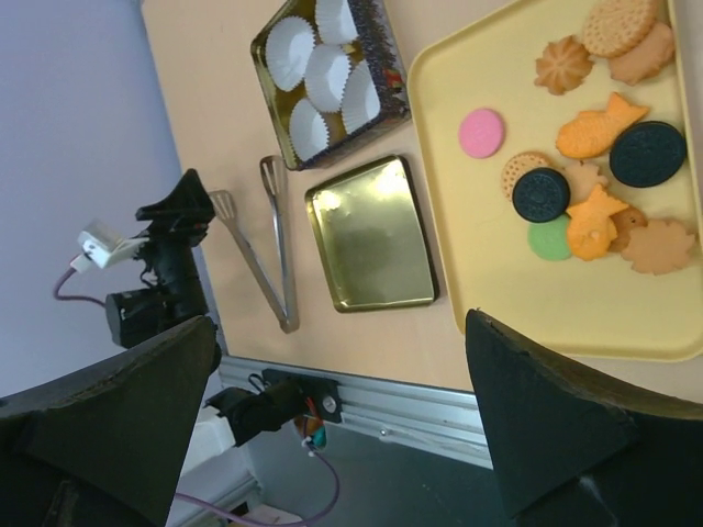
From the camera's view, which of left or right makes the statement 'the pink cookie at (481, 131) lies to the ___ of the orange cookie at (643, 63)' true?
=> left
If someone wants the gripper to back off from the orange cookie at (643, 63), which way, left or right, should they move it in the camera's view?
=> left
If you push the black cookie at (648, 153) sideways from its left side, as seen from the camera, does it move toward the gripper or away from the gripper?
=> away from the gripper
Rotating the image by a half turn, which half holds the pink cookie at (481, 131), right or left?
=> left
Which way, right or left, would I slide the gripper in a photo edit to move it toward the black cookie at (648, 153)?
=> right
